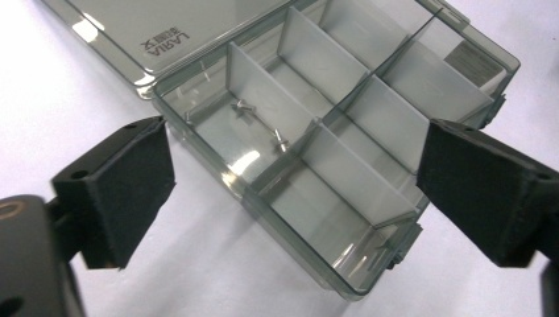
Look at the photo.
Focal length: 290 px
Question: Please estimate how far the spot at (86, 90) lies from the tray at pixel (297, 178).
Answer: Going straight from the spot at (86, 90) to the tray at pixel (297, 178) covers 5.4 inches.

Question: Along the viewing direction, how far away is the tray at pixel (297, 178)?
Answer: Measured from the camera, the tray at pixel (297, 178) is 6.7 inches away.

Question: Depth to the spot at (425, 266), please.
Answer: Seen from the camera, the spot at (425, 266) lies at a depth of 6.5 inches.

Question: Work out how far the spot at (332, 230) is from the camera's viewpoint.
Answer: The image puts the spot at (332, 230) at a depth of 6.4 inches.

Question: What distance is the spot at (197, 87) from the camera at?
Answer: Relative to the camera, the spot at (197, 87) sits at a depth of 7.2 inches.

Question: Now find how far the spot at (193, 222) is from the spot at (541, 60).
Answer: The vector from the spot at (541, 60) to the spot at (193, 222) has a length of 13.4 inches.

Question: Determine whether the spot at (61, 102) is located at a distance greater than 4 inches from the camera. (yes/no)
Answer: Yes.

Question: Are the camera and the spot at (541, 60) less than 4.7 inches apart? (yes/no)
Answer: No.

